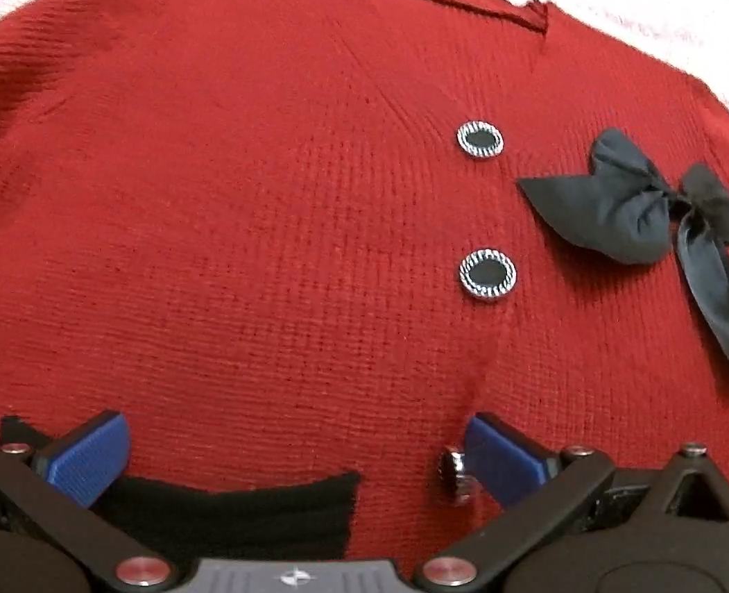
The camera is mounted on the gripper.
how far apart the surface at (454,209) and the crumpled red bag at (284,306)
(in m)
not in the image
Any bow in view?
yes
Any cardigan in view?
yes
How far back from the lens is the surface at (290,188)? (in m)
0.198
